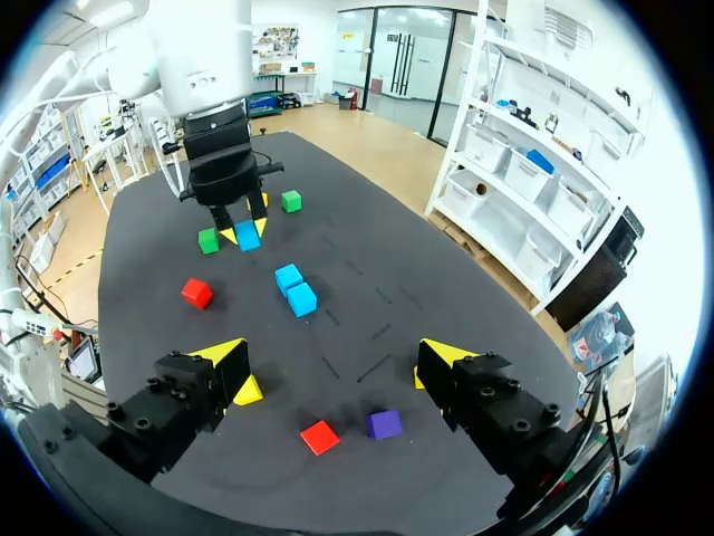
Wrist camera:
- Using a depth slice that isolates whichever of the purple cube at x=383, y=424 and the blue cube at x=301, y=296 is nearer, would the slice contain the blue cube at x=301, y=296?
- no
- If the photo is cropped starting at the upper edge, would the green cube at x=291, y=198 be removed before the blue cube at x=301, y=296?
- yes
